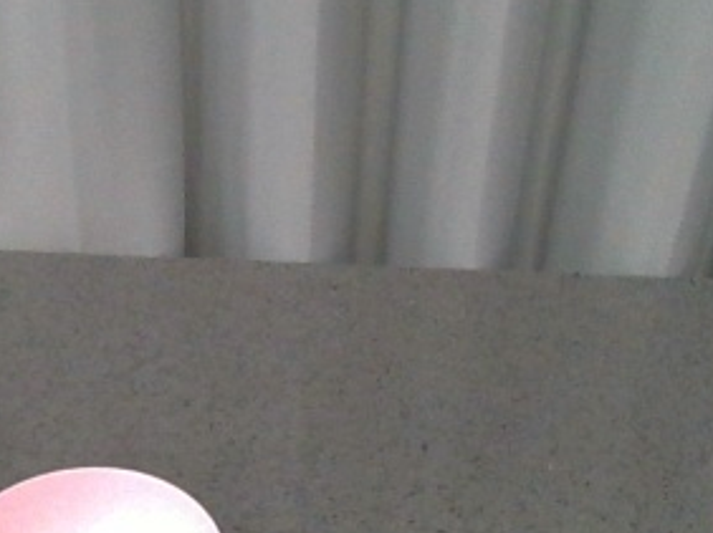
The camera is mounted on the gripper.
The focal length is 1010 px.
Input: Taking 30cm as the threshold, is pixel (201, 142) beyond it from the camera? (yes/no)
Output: yes
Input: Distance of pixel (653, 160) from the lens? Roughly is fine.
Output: 0.73m
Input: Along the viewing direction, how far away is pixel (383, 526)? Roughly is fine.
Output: 0.51m
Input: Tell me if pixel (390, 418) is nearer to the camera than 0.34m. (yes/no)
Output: no
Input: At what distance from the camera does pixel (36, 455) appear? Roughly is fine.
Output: 0.53m
